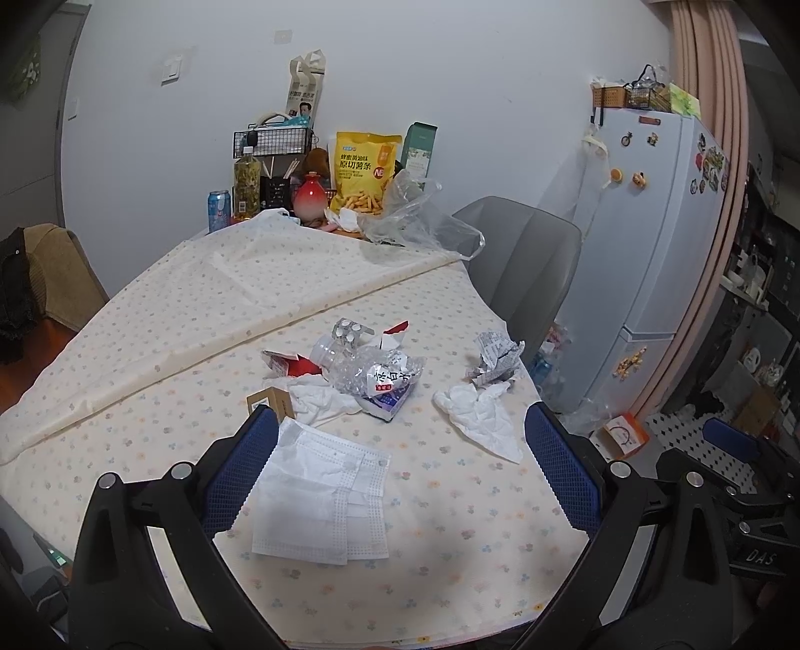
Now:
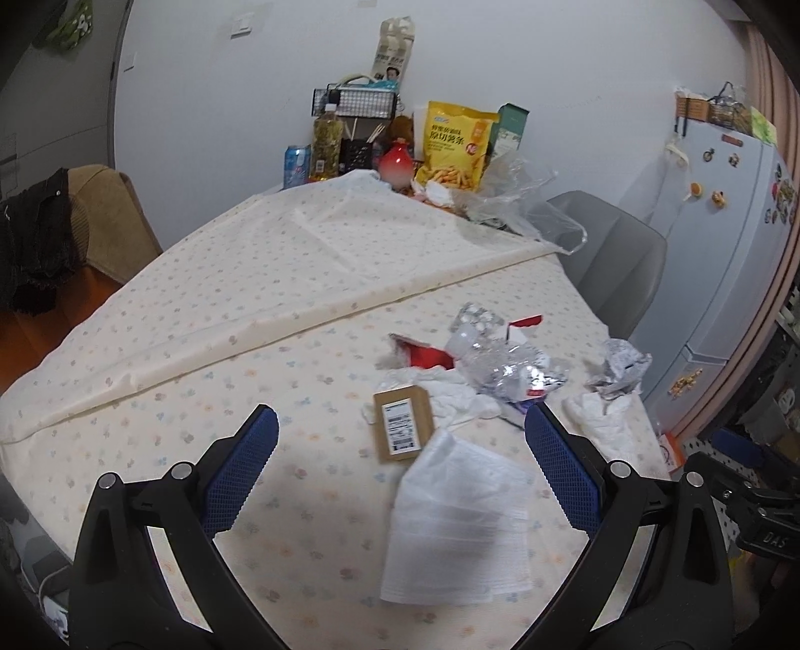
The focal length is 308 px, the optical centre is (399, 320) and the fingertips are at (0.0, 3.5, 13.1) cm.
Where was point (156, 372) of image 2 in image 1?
[105, 397]
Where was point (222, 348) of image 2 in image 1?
[150, 375]
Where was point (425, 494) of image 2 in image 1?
[279, 468]
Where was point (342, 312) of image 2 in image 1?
[239, 339]
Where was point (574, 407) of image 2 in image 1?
[441, 398]
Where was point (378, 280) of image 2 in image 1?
[274, 308]
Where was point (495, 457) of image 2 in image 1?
[343, 442]
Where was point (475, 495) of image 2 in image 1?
[322, 471]
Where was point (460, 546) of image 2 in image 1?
[313, 513]
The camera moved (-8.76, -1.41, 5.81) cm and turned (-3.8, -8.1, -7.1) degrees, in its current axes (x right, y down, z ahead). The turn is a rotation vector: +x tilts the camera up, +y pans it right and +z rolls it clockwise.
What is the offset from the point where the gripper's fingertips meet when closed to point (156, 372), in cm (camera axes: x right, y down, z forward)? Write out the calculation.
In image 1: (105, 397)
Lens distortion: too large to triangulate
Estimated depth ≈ 19.4 cm
Right of the camera ≈ -20.2 cm
Down from the camera ≈ 4.3 cm
Offset = (right, down, depth) - fingertips = (-20.2, 4.3, 19.4) - (0.0, 3.5, 13.1) = (-20.2, 0.8, 6.3) cm
Would closing now pinch that exact spot? no
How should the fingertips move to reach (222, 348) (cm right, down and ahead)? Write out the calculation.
In image 1: (150, 375)
Lens distortion: too large to triangulate
Estimated depth ≈ 23.3 cm
Right of the camera ≈ -15.2 cm
Down from the camera ≈ 2.4 cm
Offset = (right, down, depth) - fingertips = (-15.2, 2.4, 23.3) - (0.0, 3.5, 13.1) = (-15.2, -1.1, 10.2) cm
Would closing now pinch that exact spot? no
